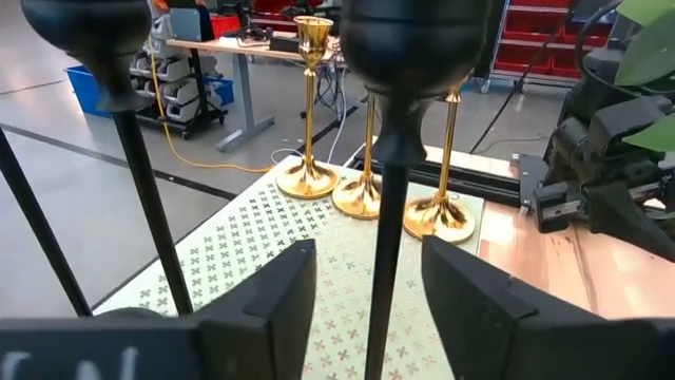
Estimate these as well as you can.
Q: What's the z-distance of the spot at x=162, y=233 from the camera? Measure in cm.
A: The camera is separated from the spot at x=162, y=233 by 10.8 cm.
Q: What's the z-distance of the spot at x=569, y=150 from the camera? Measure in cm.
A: The camera is separated from the spot at x=569, y=150 by 39.8 cm.
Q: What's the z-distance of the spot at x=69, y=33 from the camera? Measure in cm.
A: The camera is separated from the spot at x=69, y=33 by 7.0 cm.
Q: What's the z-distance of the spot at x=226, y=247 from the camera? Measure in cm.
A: The camera is separated from the spot at x=226, y=247 by 27.5 cm.
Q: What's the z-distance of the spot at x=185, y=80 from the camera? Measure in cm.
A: The camera is separated from the spot at x=185, y=80 by 256.9 cm.
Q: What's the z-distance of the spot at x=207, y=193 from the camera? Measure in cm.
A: The camera is separated from the spot at x=207, y=193 by 210.9 cm.
